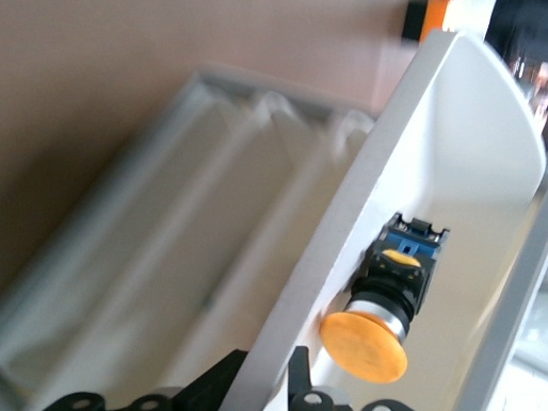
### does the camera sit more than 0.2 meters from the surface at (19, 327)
Yep.

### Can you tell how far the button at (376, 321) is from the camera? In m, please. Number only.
0.167

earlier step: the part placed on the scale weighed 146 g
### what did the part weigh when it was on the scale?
it weighed 146 g.

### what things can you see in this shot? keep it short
push button, white bin, grey ridged tray, black gripper parts

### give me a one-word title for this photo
button

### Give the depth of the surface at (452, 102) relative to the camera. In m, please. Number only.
0.216

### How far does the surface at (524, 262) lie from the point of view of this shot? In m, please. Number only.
0.214

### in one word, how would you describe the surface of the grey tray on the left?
ridged

